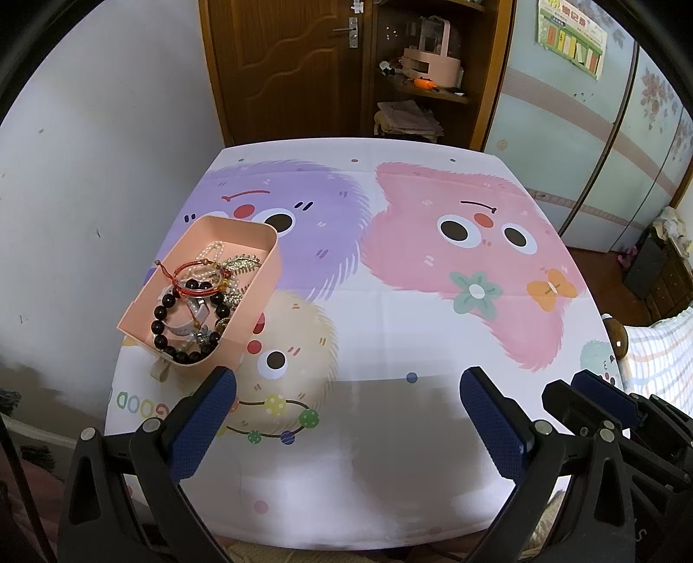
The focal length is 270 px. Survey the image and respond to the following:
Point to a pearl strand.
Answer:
(212, 251)

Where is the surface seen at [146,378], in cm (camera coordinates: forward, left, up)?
(22.0, 21.5, -9.2)

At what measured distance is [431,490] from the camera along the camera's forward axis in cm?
17.3

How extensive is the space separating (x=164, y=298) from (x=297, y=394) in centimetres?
16.7

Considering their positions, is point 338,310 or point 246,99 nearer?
point 338,310

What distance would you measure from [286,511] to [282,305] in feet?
0.665

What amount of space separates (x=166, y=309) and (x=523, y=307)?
1.345 feet

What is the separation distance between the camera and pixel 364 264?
12.16 inches

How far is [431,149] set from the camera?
0.501 metres

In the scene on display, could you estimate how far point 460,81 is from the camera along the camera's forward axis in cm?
73.8

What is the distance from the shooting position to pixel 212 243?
32.2cm

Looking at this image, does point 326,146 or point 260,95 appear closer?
point 326,146

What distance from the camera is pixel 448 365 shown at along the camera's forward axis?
23.9 cm

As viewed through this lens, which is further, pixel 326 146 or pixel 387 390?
pixel 326 146

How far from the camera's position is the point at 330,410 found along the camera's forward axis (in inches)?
8.53

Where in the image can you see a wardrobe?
[585,130]

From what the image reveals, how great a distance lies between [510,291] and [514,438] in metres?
0.282

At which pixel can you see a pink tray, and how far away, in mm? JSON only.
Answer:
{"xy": [258, 310], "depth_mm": 258}

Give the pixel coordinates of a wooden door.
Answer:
(286, 65)

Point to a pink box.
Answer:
(429, 61)

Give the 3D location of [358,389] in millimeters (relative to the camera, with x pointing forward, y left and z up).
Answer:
(228, -12, -85)

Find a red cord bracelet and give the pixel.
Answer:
(184,271)

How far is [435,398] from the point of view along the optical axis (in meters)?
0.222
